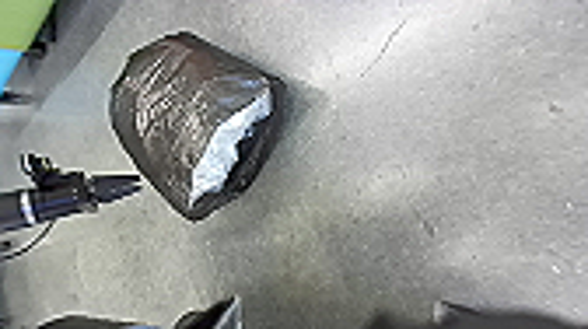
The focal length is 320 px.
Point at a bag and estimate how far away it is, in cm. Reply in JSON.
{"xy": [187, 113], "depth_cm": 50.0}
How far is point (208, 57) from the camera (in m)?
0.537
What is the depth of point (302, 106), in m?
0.588
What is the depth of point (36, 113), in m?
1.410
